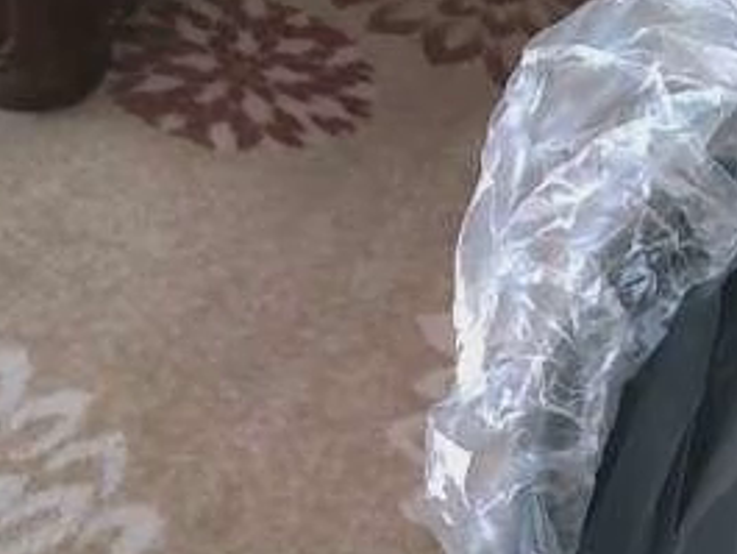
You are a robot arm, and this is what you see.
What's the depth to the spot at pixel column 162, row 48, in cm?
92.3 centimetres
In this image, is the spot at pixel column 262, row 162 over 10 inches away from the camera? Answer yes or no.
yes
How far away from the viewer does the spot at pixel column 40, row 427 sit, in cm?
63.9 centimetres
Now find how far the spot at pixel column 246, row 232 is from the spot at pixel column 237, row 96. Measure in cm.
16.1 centimetres
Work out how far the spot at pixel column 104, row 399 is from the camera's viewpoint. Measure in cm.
65.8 centimetres
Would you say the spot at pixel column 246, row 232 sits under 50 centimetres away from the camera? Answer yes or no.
no
